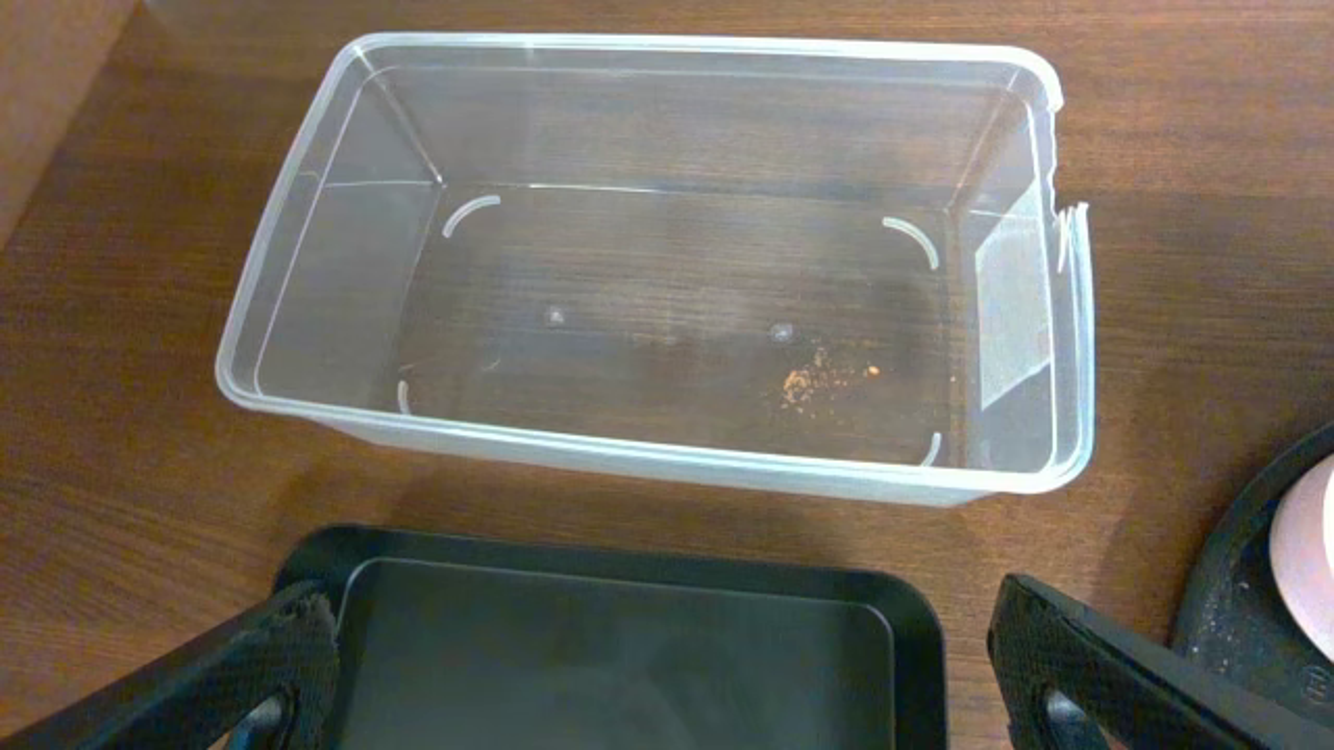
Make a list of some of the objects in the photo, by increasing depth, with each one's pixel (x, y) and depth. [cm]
- black tray: [1232, 621], 27.6 cm
- black tray: [445, 640], 30.3 cm
- clear plastic container: [845, 269], 35.4 cm

